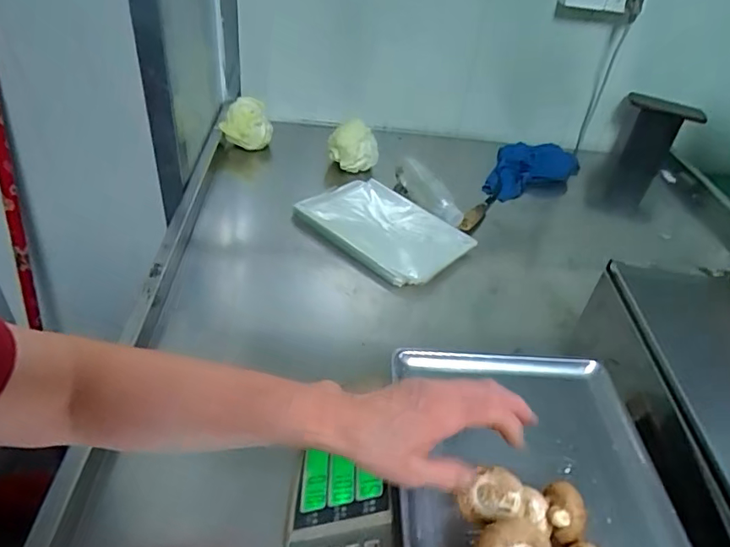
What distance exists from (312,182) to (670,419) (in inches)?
34.43

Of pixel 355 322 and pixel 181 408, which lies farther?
pixel 355 322

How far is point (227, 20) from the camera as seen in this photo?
1119 mm

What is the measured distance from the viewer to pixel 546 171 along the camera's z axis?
3.590 ft

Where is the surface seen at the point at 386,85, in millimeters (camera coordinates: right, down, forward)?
(65, -565, 1551)

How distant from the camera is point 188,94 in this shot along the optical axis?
38.58 inches

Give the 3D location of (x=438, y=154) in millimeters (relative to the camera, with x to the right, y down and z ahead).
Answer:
(163, -267, 1152)

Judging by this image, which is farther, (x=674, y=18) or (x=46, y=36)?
(x=674, y=18)

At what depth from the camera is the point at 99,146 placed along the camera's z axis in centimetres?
87.7

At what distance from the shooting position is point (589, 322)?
0.734 m

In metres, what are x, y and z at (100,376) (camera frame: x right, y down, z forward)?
(-0.191, 0.074, 0.374)

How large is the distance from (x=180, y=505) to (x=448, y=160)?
84.9 centimetres

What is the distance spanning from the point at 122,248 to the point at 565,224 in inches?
36.74

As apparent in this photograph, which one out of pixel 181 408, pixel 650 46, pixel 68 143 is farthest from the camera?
pixel 650 46

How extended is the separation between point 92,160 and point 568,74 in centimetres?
103.9

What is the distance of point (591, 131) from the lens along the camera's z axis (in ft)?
4.430

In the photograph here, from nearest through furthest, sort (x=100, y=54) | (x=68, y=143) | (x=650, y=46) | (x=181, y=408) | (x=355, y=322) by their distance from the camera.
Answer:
(x=181, y=408), (x=100, y=54), (x=68, y=143), (x=650, y=46), (x=355, y=322)

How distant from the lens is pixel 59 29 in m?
0.749

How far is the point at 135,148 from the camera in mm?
868

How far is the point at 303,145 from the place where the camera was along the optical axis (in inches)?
45.52

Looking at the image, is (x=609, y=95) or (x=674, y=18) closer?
(x=674, y=18)

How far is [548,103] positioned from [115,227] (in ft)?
3.663

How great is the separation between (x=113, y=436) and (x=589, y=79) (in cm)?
120.4
